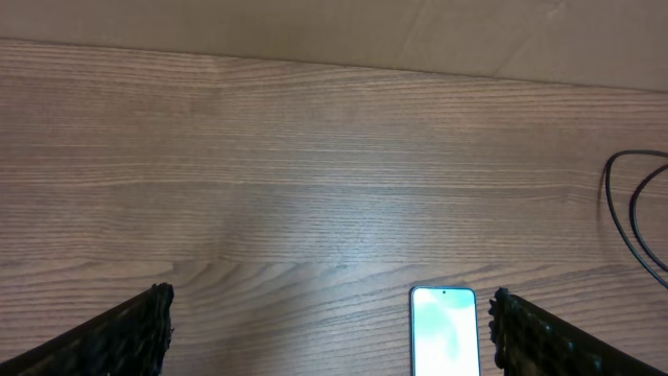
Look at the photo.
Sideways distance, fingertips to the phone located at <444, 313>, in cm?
Right: 12.2 centimetres.

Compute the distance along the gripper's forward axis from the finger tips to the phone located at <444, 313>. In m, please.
Around 0.207 metres.

